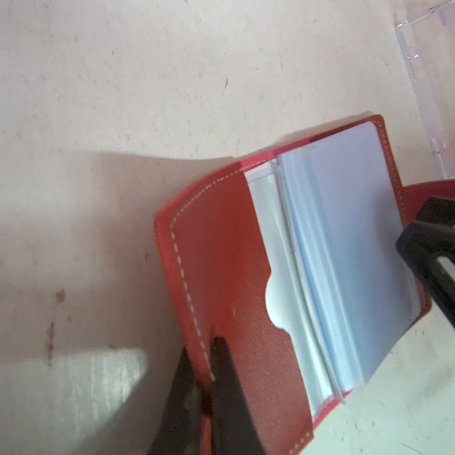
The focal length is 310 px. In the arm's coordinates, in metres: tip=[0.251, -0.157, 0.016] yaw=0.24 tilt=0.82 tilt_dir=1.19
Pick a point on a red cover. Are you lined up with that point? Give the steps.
Red cover: pixel (223, 237)
Where the gripper would land if lowered straight down: (194, 352)
Gap right in the picture ≈ 0.004 m
Gap up in the picture ≈ 0.033 m
Picture right, in the arm's axes = (cos(yaw), sin(yaw)) = (cos(0.24), sin(0.24)) = (0.971, 0.238)
Picture up, in the arm's axes = (-sin(yaw), cos(yaw)) = (-0.238, 0.971)
Move = gap right × picture right + gap up × picture up = 0.004 × (0.971, 0.238) + 0.033 × (-0.238, 0.971) = (-0.004, 0.033) m
New position = tip + move = (0.251, -0.157) + (-0.004, 0.033) = (0.247, -0.124) m
Length of the move = √((-0.004)² + 0.033²) = 0.033 m
Lined up (within 0.02 m)? 0.033 ≥ 0.02, so no
